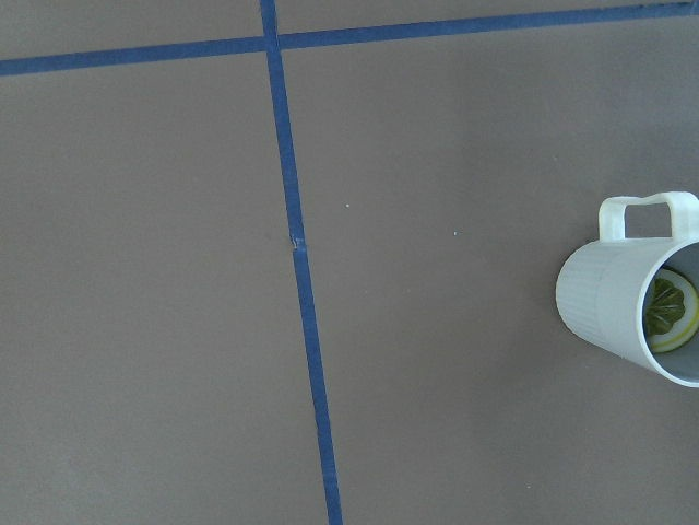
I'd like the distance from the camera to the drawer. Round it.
I can't find the drawer in this picture.
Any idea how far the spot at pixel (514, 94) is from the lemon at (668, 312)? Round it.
0.18 metres.
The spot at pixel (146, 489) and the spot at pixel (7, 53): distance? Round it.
0.30 metres.
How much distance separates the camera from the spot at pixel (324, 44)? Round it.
0.33 metres.
